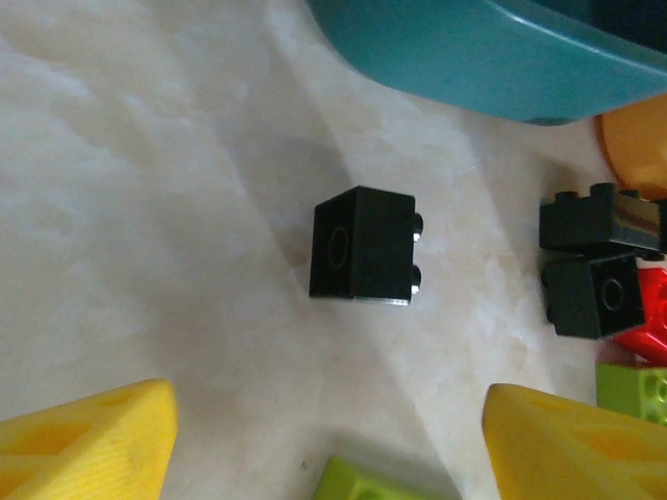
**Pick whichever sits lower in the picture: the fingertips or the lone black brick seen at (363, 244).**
the fingertips

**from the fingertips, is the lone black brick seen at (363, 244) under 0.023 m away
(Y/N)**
N

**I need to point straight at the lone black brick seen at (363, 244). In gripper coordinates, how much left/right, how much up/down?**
0.009 m to the right / 0.026 m up

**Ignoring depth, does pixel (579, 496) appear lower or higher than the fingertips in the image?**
lower

